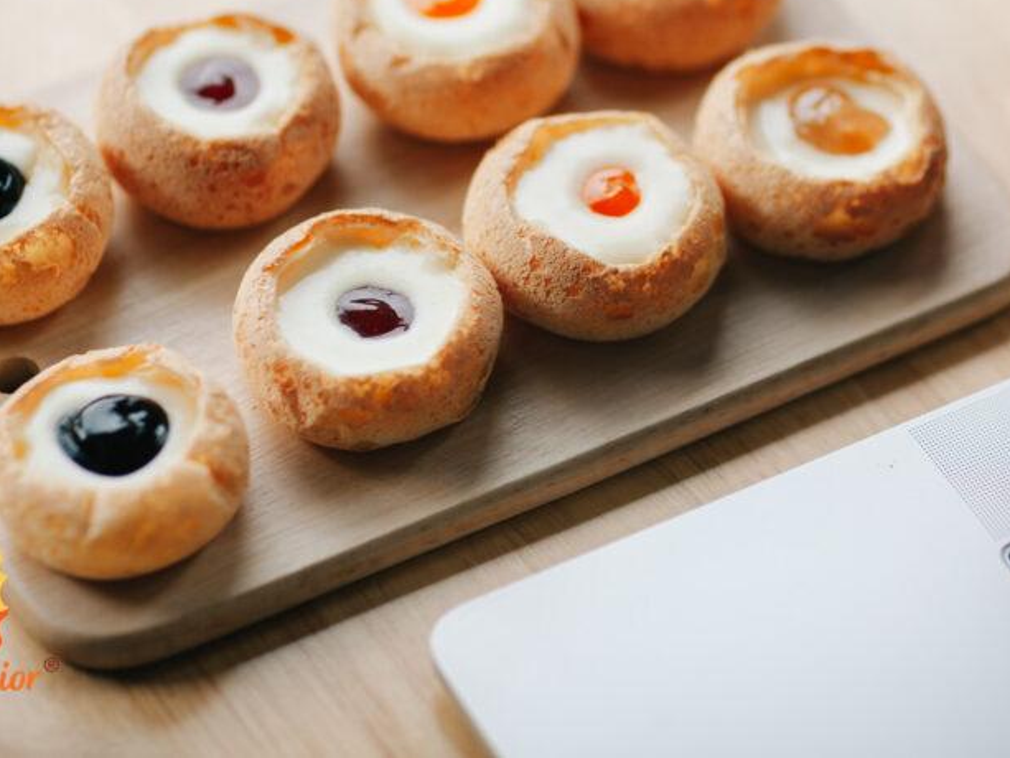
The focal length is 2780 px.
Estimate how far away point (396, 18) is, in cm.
69.6
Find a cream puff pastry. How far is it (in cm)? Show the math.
Pixel: (368, 328)
Opposite edges: (233, 325), (500, 332)
Size in the image = √((500 − 233)² + (332 − 325)²) = 267 px
Actual size ≈ 6.1 cm
Distance = focal length × actual size ÷ size in the image = 2780 × 6.1 ÷ 267 = 63.5 cm
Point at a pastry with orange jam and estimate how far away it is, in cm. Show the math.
Pixel: (597, 224)
Opposite edges: (468, 191), (724, 256)
Size in the image = √((724 − 468)² + (256 − 191)²) = 264 px
Actual size ≈ 6.2 cm
Distance = focal length × actual size ÷ size in the image = 2780 × 6.2 ÷ 264 = 65.3 cm
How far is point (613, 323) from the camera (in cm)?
64.4
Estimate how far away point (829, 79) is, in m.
0.690
